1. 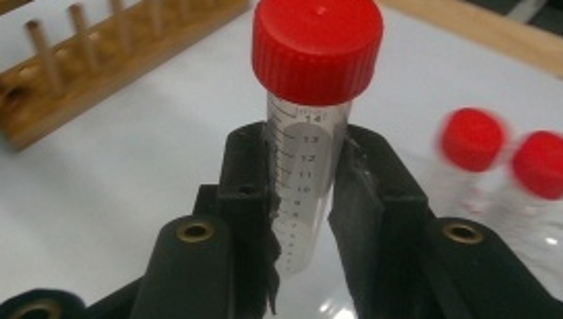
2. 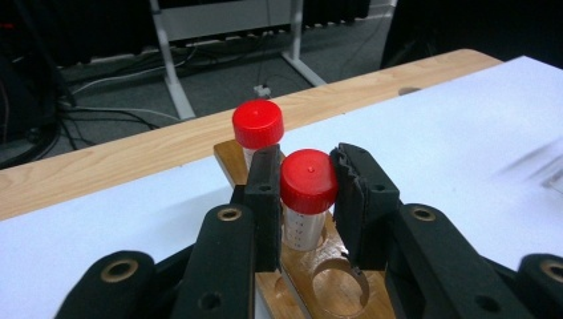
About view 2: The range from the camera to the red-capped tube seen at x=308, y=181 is 9.0 cm.
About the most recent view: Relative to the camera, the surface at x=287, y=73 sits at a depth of 172.2 cm.
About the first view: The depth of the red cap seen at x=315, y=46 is 5.6 cm.
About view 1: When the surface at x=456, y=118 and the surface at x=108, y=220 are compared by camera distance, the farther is the surface at x=108, y=220.
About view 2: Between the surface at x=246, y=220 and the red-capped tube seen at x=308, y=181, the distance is 2.9 cm.
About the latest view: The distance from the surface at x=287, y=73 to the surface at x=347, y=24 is 103.7 cm.
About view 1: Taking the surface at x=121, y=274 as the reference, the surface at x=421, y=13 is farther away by 21.8 cm.
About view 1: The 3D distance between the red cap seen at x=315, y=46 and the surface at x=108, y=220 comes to 24.1 cm.
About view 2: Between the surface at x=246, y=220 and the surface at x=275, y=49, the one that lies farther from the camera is the surface at x=275, y=49.
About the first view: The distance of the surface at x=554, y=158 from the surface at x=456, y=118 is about 3.1 cm.
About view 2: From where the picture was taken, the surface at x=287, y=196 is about 9.1 cm away.
